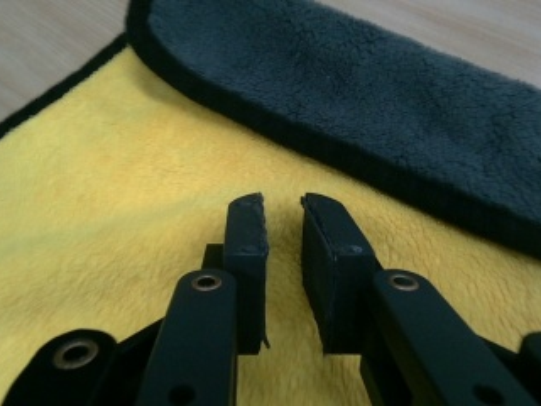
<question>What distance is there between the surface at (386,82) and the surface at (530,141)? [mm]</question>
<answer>Best guess: 55 mm.</answer>
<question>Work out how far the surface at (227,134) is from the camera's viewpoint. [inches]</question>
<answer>It's about 6.0 in away.</answer>
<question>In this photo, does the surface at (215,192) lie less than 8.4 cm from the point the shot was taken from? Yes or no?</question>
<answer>no</answer>
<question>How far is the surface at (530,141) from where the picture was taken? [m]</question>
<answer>Maybe 0.120 m.</answer>
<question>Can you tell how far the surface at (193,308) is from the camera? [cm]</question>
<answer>Depth: 6.2 cm.</answer>
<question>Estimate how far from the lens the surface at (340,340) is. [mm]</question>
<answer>I'd estimate 79 mm.</answer>
